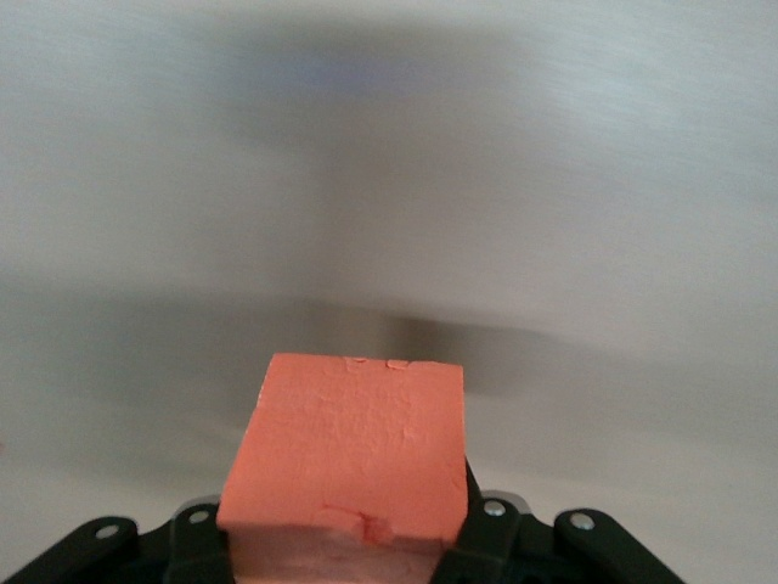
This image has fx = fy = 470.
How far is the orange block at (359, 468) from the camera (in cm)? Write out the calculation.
Real span ≈ 5.8 cm
Endpoints: (233, 468), (465, 469)
Span in pixels = sqrt((465 - 233)^2 + (469 - 468)^2) = 232 px
Depth = focal length * real span / span in pixels = 470 * 5.8 / 232 = 11.8 cm
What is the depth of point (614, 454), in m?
0.197
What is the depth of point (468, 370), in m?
0.190
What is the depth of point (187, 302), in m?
0.196
